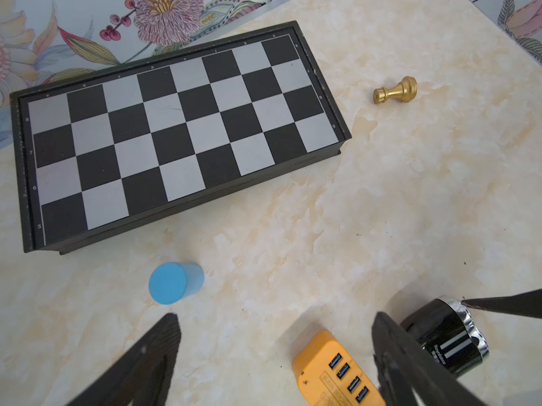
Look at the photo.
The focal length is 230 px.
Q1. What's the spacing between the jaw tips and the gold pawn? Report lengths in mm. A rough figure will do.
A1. 302 mm

